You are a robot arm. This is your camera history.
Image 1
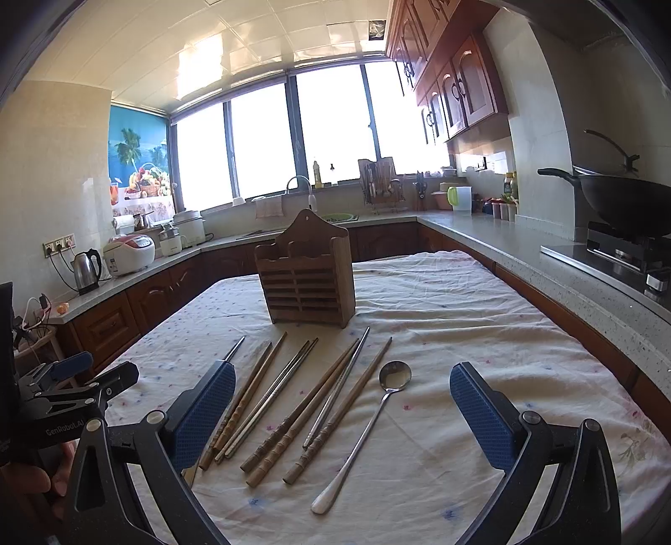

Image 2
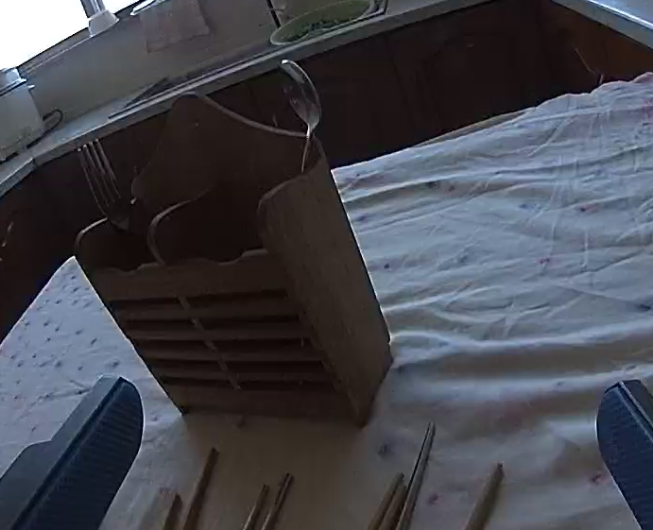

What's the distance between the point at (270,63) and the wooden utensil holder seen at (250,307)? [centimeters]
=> 115.8
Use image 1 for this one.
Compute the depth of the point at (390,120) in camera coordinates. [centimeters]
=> 186.6
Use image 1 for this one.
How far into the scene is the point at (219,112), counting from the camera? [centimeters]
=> 189.0
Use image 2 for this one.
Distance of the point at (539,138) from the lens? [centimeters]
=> 52.2
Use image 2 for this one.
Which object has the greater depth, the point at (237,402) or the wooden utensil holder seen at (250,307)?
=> point at (237,402)
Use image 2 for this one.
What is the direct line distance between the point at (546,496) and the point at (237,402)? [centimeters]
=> 19.2
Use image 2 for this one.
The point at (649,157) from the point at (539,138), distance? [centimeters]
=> 12.3
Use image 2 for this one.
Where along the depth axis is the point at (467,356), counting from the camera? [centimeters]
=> 32.4
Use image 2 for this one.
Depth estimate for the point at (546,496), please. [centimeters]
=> 23.0
